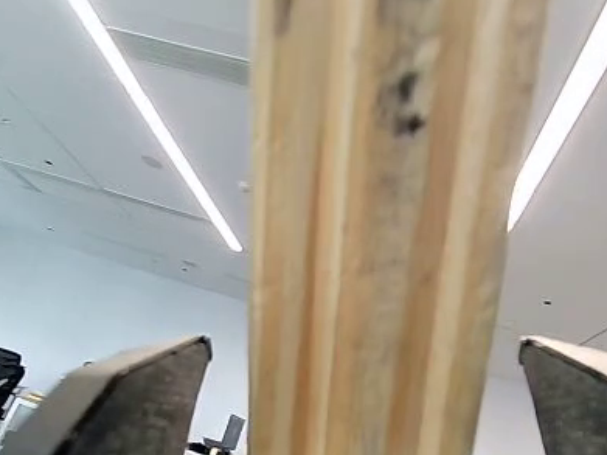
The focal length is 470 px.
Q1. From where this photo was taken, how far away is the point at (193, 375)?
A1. 94 mm

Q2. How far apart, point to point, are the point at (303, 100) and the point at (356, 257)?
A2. 25 mm

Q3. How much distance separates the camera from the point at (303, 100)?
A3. 76 mm

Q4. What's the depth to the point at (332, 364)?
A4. 80 mm

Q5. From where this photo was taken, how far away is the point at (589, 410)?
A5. 64 mm

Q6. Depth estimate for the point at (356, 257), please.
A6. 75 mm

